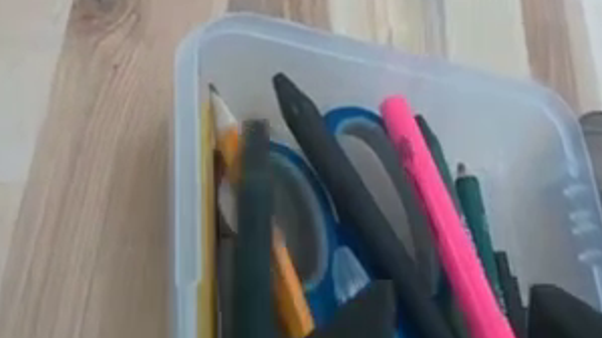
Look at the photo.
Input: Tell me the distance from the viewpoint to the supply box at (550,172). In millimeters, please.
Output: 221
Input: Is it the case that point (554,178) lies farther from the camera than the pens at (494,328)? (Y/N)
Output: Y
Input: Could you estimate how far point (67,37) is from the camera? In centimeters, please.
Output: 19
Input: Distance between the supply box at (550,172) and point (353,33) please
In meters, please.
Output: 0.09
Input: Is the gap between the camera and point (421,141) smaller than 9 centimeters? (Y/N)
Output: N
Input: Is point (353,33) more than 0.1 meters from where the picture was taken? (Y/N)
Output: Y
